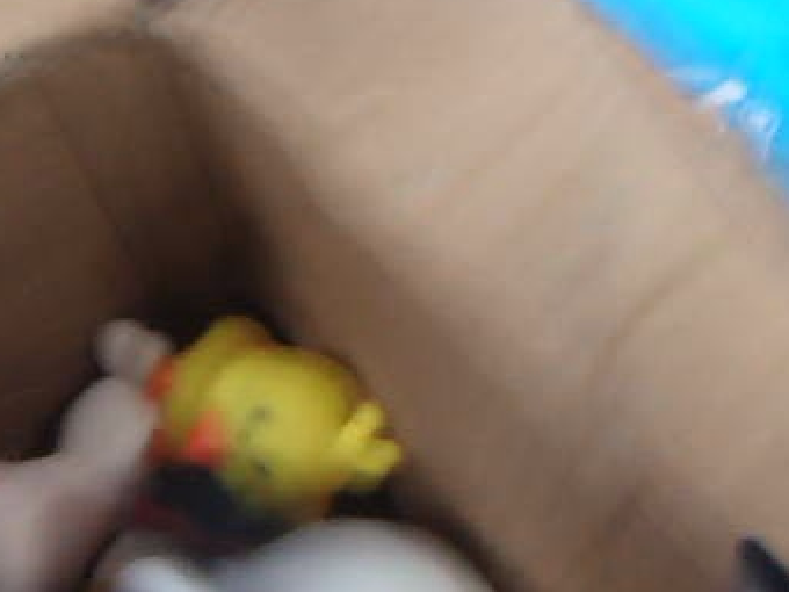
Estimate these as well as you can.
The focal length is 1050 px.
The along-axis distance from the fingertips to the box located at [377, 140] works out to 9 cm.
